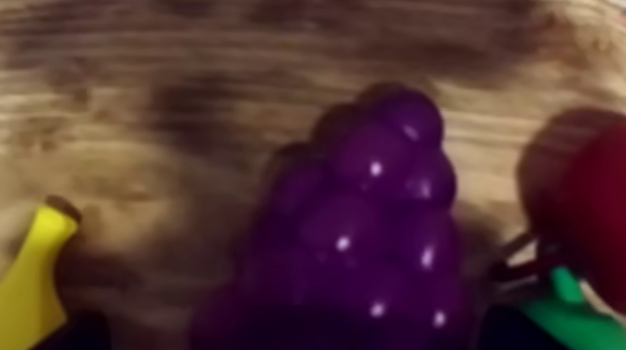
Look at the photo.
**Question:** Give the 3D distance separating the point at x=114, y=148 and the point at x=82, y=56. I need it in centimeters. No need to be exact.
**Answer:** 3 centimeters

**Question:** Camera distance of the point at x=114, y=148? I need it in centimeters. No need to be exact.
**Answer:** 15 centimeters

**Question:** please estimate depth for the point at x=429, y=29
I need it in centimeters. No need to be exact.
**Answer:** 14 centimeters

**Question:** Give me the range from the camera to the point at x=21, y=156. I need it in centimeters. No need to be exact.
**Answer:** 15 centimeters

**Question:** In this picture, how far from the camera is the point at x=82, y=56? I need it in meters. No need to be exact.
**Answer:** 0.14 meters

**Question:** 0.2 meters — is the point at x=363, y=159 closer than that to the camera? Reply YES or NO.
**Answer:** YES

